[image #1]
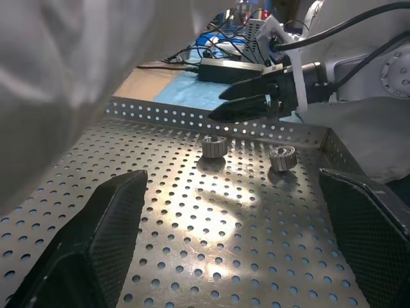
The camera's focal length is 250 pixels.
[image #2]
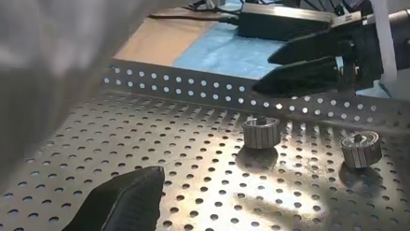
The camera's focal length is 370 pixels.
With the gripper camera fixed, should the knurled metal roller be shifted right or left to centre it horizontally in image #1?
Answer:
left
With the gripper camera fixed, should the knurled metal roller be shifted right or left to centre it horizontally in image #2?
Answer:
left
